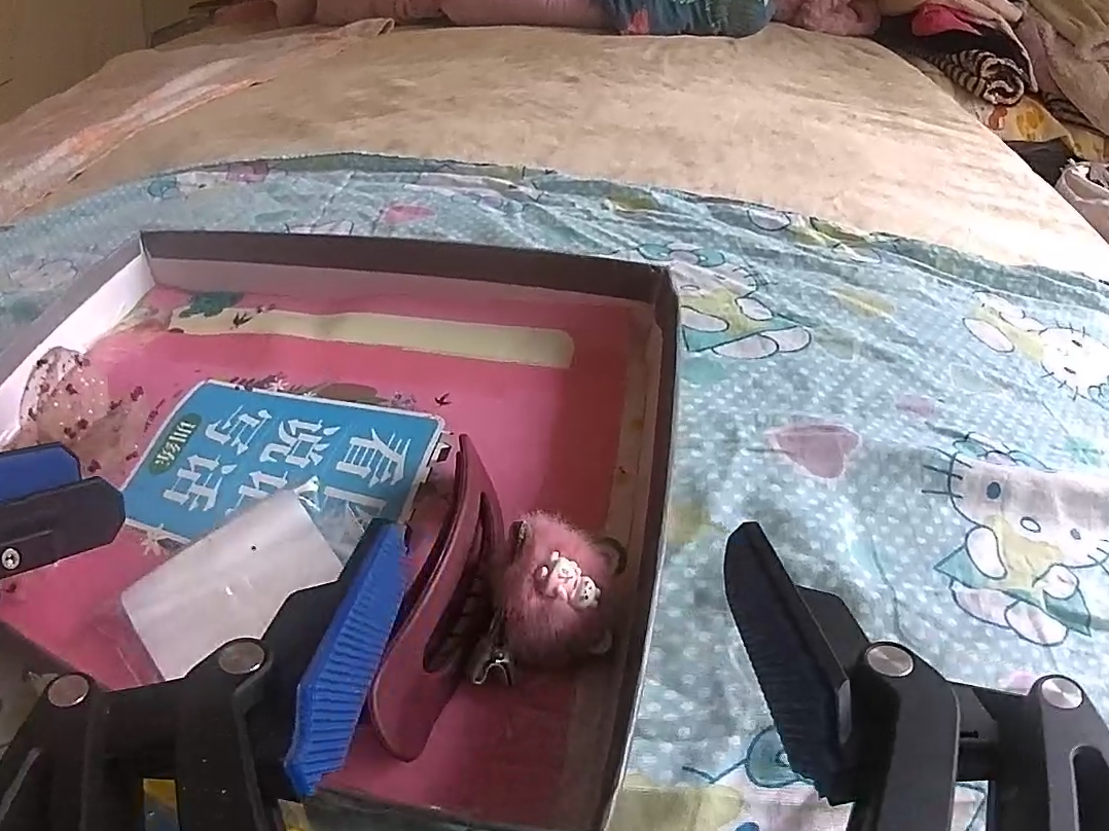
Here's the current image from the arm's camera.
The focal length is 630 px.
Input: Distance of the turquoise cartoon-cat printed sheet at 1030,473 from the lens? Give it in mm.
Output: 214 mm
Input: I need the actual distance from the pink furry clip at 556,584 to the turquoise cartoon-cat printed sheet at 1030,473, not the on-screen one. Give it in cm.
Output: 21.0 cm
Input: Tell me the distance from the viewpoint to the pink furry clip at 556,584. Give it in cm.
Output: 15.5 cm
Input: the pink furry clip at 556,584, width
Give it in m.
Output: 0.033 m
